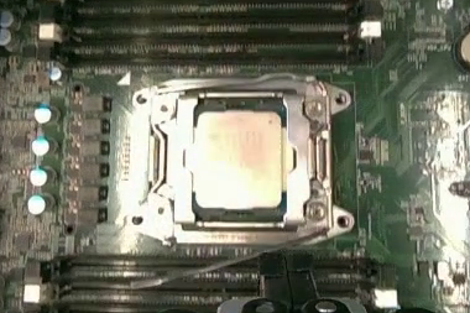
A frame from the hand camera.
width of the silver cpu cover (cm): 9.3
